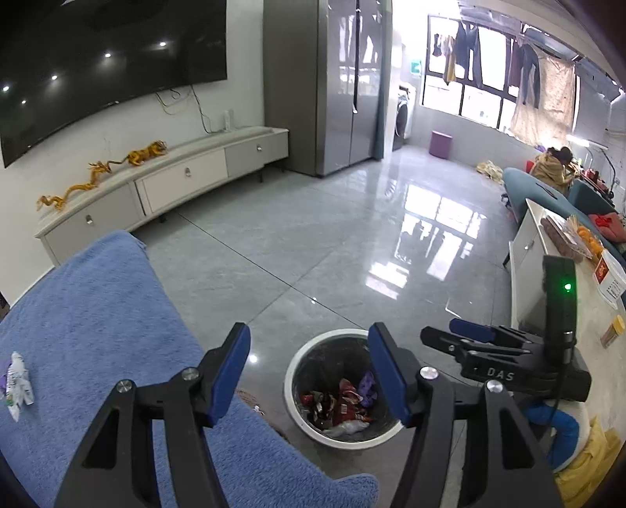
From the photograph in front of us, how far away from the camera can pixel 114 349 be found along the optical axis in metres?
0.201

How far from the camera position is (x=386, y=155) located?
93.32 inches

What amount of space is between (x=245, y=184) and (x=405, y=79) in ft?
8.922

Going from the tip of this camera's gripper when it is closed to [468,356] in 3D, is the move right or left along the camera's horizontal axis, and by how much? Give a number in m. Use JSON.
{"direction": "right", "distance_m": 0.114}

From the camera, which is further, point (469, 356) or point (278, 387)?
point (278, 387)

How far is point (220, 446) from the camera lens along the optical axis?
0.483 feet

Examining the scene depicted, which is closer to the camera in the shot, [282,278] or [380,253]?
[282,278]

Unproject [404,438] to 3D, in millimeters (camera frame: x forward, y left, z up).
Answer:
(492, -260, -480)

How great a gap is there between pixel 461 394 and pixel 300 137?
6.149ft

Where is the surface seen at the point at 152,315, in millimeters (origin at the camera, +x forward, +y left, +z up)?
(245, 194, -63)

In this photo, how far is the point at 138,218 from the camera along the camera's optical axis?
1060 mm

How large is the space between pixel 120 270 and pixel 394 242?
116.4 centimetres

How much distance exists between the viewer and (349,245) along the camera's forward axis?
1.149 meters

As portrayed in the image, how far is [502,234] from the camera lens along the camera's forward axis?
4.407ft

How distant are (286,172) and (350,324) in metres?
1.488

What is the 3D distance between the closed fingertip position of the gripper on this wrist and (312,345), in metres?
0.340

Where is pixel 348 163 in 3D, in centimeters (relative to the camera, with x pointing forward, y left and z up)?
(195.1, -34.3, 87.8)

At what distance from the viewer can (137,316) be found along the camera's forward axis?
241 millimetres

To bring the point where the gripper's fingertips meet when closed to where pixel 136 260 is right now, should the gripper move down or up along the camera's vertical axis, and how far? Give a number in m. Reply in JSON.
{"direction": "up", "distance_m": 0.040}

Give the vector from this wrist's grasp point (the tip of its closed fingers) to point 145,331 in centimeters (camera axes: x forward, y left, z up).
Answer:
(9.6, 19.3, -4.5)

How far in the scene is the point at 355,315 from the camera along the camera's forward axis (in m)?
0.830

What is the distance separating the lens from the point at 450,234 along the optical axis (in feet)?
4.173

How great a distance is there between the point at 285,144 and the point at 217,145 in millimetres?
597

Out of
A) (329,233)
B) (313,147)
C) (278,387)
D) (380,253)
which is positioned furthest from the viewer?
(313,147)

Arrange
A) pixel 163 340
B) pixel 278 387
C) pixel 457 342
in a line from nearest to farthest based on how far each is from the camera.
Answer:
pixel 457 342 → pixel 163 340 → pixel 278 387

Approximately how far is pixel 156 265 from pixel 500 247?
6.583 ft

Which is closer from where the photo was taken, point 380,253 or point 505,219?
point 380,253
